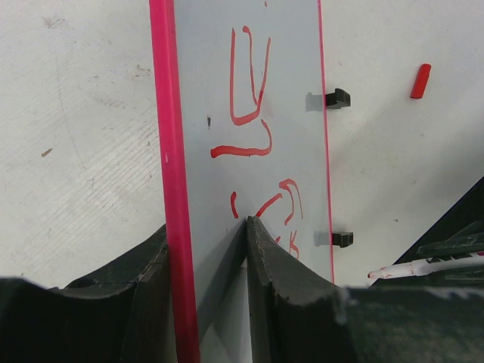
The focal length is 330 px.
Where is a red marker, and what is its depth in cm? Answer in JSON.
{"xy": [423, 71], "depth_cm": 38.1}
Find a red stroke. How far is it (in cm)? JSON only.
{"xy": [225, 149], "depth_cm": 13.2}
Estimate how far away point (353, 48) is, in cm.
37.2
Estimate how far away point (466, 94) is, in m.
0.397
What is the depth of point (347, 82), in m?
0.373
